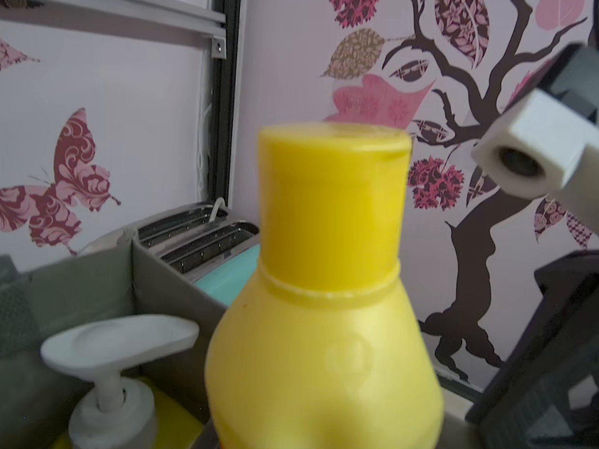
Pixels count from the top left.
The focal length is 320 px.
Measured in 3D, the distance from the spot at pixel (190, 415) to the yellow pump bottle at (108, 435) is 0.044 m.
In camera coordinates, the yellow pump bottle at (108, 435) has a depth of 0.159 m.
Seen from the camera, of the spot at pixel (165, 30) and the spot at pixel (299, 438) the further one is the spot at pixel (165, 30).
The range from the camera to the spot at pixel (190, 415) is 0.191 m.
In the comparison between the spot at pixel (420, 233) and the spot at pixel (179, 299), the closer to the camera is the spot at pixel (179, 299).
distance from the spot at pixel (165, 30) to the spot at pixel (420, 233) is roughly 0.496 m
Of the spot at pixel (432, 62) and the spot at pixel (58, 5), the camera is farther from the spot at pixel (432, 62).
